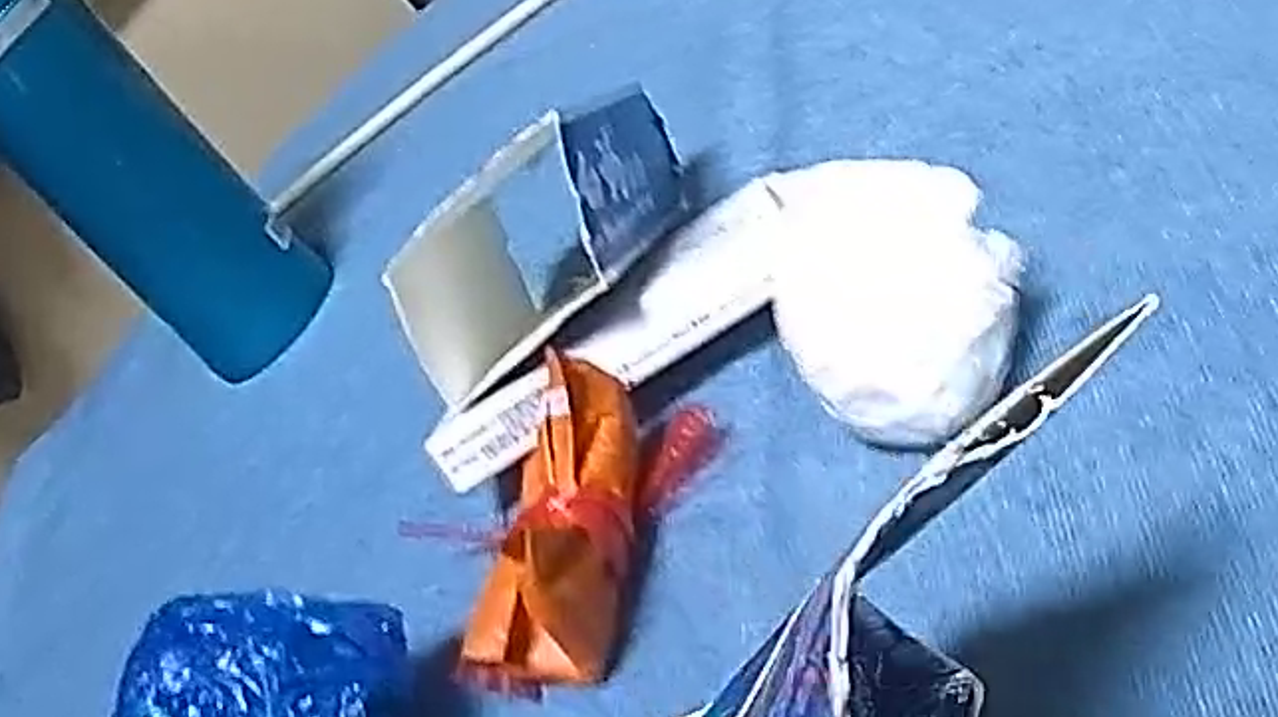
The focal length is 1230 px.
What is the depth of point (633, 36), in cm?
46.6
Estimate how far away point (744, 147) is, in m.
0.360
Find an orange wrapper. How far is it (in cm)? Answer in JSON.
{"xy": [555, 602], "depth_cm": 23.2}
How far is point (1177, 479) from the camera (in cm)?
20.9
